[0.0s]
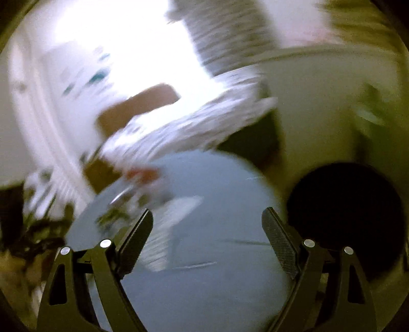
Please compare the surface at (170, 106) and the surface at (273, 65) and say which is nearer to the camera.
The surface at (273, 65)
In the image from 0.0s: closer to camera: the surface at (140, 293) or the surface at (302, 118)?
The surface at (140, 293)
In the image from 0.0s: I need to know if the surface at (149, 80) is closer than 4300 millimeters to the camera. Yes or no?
Yes
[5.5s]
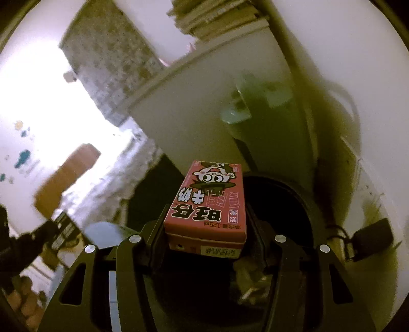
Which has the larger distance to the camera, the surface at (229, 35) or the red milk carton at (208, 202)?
The surface at (229, 35)
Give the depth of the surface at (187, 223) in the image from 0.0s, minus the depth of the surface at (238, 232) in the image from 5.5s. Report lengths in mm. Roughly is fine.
141 millimeters
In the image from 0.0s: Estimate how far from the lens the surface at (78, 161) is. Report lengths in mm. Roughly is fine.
1881 millimeters
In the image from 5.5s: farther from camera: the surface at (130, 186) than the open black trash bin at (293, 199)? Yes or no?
Yes
